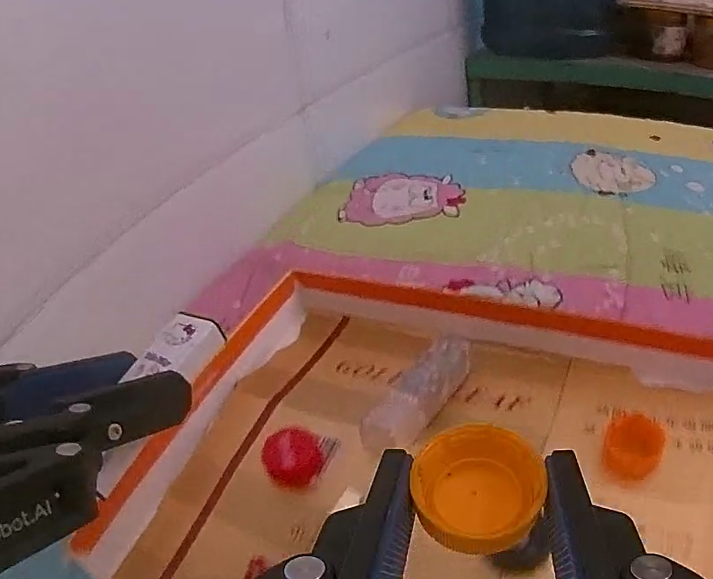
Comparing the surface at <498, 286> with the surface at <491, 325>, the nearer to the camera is the surface at <491, 325>.
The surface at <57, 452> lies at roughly 11.1 centimetres from the camera.
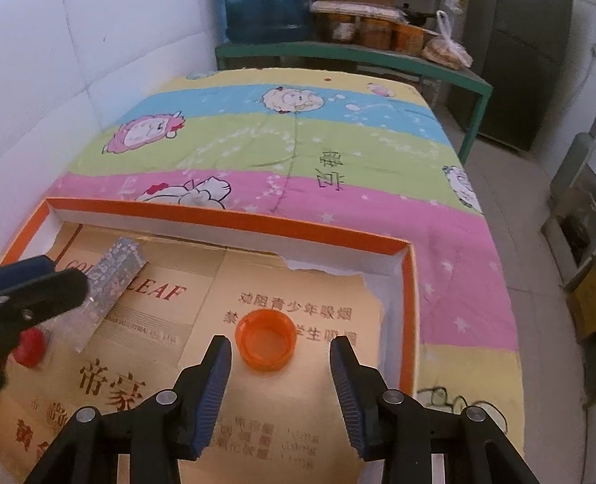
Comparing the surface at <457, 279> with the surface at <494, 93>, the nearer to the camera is the surface at <457, 279>.
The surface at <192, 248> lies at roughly 18.0 centimetres from the camera.
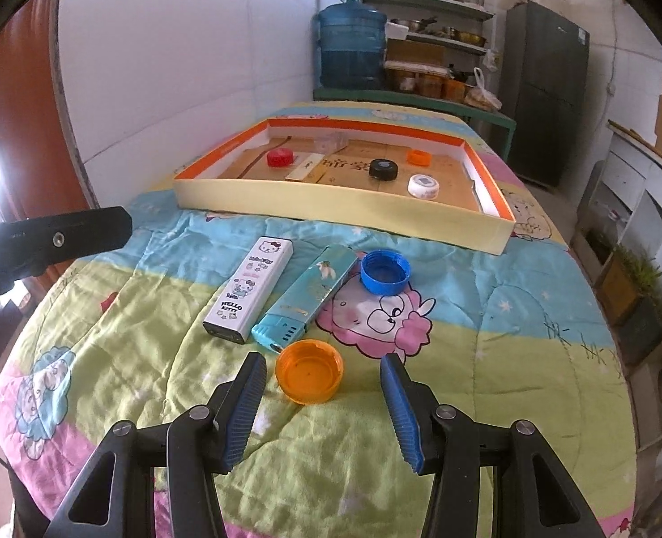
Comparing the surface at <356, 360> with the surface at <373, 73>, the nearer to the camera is the surface at <356, 360>.
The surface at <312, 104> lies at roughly 66.3 centimetres from the camera.
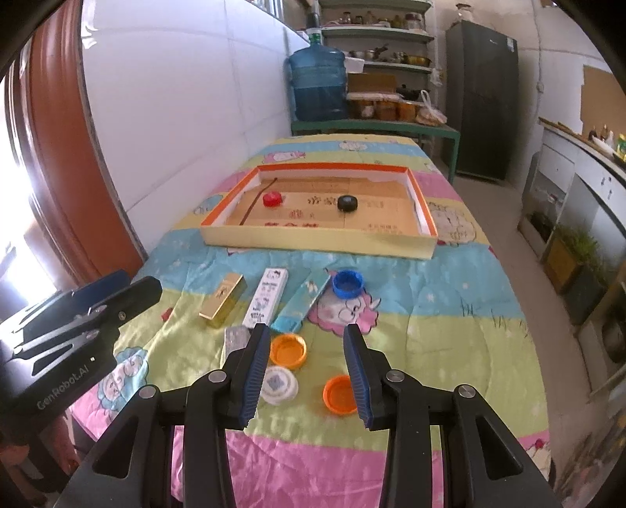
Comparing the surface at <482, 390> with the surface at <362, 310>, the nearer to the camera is the surface at <482, 390>.
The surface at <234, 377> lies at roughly 7.8 centimetres from the camera.
